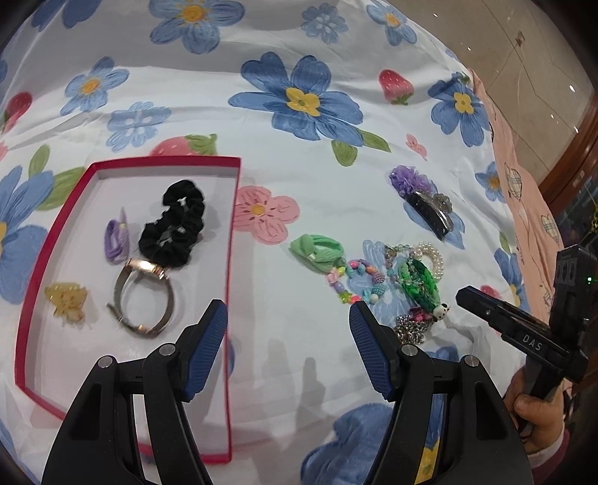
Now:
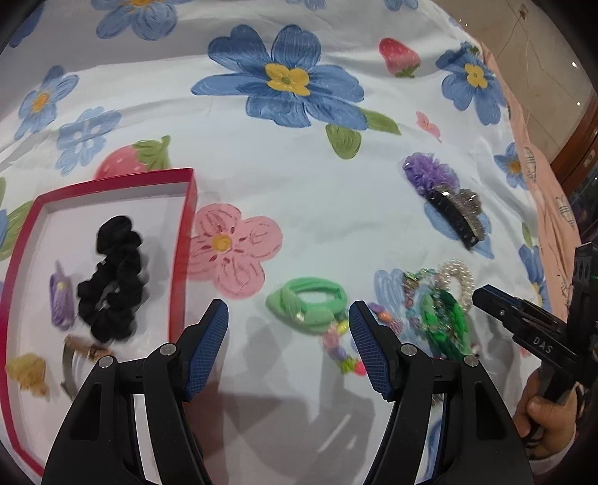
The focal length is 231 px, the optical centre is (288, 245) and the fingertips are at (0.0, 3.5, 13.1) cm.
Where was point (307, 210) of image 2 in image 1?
[317, 196]
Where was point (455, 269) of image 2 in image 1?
[426, 248]
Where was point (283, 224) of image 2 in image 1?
[300, 203]
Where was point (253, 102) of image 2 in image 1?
[277, 118]
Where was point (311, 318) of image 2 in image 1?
[320, 257]
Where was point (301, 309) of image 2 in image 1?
[314, 251]
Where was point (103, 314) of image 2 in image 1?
[168, 244]
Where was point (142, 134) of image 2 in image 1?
[191, 130]
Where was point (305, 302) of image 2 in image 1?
[316, 247]
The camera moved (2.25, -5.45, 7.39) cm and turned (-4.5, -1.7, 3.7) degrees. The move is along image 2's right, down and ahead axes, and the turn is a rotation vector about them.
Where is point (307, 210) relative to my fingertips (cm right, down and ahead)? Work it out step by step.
Match in image 1: (317, 196)
Lens distortion: small
With the camera's turn undone = (317, 196) rotated by (4.5, 1.7, -3.7) degrees = (321, 174)
Disparity in y = 174 − 210 = -36 px
Pixels from centre = 174 − 245 = -71 px
Depth = (focal length × move down − pixels from centre × move ahead) ÷ disparity = (231 × (-5.45) − (-71) × 7.39) ÷ (-36) = (-1258.95 − (-524.69)) ÷ (-36) = -734.26 ÷ (-36) = 20.4 cm
Right of the camera = (x − centre x) × depth ÷ focal length = (307 − 288) × 20.4 ÷ 231 = 1.7 cm
Down from the camera = (y − centre y) × depth ÷ focal length = (210 − 245) × 20.4 ÷ 231 = -3.1 cm
From the fingertips = (right, down, depth) − fingertips = (1.7, -3.1, 20.4) − (0.0, 3.5, 13.1) = (1.7, -6.6, 7.3) cm
Between the fingers? no
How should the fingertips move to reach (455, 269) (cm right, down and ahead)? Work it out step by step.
Match in image 1: (426, 248)
Lens distortion: too large to triangulate
Depth ≈ 19.7 cm
Right of the camera ≈ 17.7 cm
Down from the camera ≈ 2.6 cm
From the fingertips = (right, down, depth) − fingertips = (17.7, 2.6, 19.7) − (0.0, 3.5, 13.1) = (17.7, -0.9, 6.6) cm
Between the fingers? no
